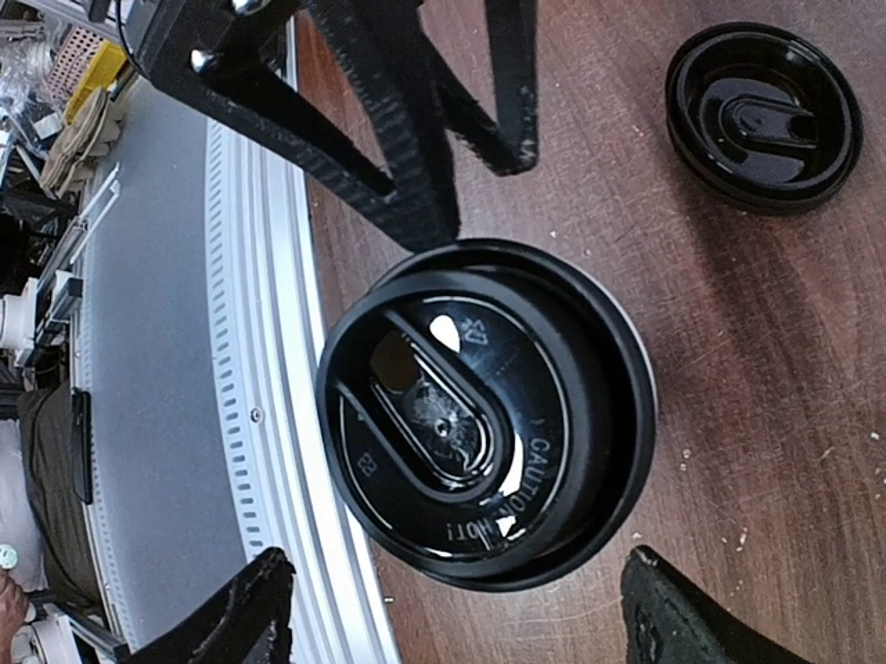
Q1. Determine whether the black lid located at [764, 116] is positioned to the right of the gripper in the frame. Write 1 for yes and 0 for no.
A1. 1

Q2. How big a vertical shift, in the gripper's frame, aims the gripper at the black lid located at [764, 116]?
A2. In the gripper's frame, the black lid located at [764, 116] sits relative to its pointing line, up or down, at 4.3 inches up.

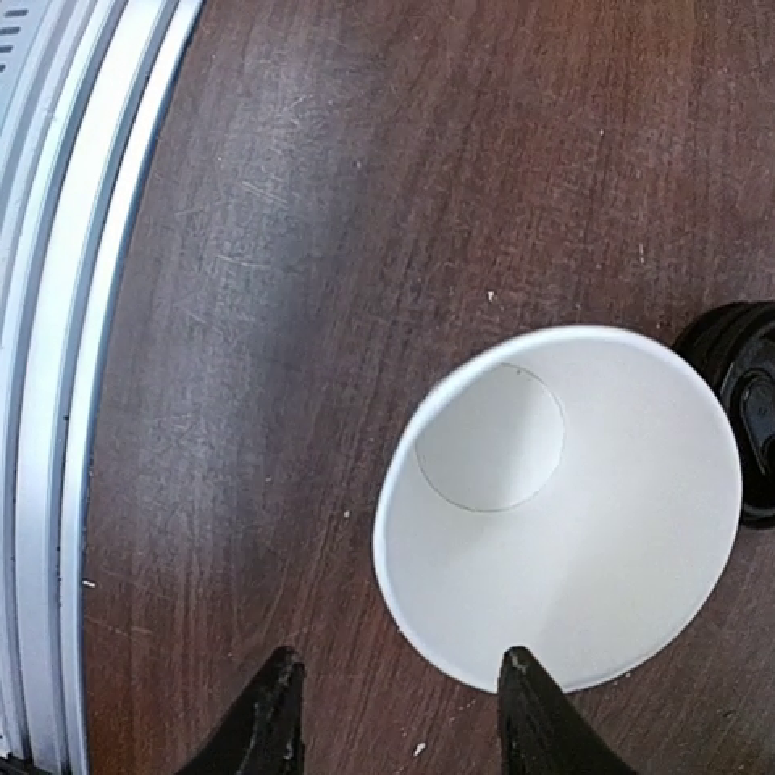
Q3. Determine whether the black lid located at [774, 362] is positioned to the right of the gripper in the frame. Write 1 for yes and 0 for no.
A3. 1

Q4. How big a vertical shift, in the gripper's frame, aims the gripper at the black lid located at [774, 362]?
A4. In the gripper's frame, the black lid located at [774, 362] sits relative to its pointing line, up or down, at 0.8 inches up.

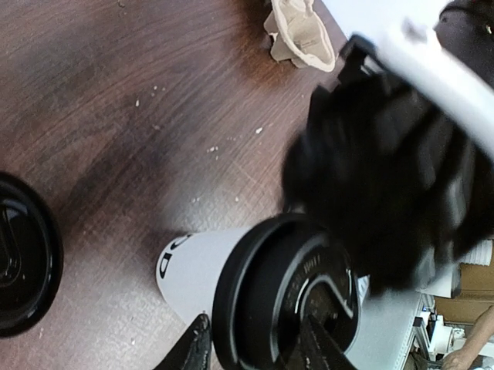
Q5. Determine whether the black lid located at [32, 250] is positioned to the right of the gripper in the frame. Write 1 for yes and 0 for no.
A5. 0

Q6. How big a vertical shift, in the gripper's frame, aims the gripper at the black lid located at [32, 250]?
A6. In the gripper's frame, the black lid located at [32, 250] sits relative to its pointing line, up or down, at 0.4 inches up.

